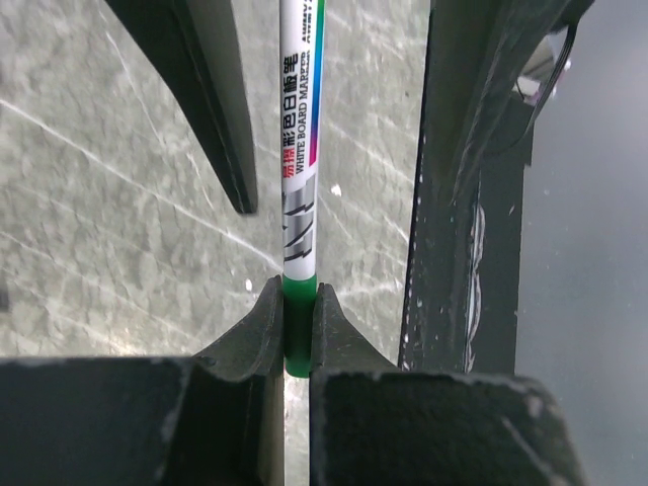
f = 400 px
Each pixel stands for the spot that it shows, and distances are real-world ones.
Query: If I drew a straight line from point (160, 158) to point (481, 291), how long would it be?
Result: 0.30 m.
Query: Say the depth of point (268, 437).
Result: 0.06 m.
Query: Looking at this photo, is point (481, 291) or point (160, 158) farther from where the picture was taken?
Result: Point (481, 291).
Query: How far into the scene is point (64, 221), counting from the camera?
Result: 0.27 m.
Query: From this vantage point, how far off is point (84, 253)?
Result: 0.27 m.
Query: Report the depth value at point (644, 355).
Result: 0.42 m.
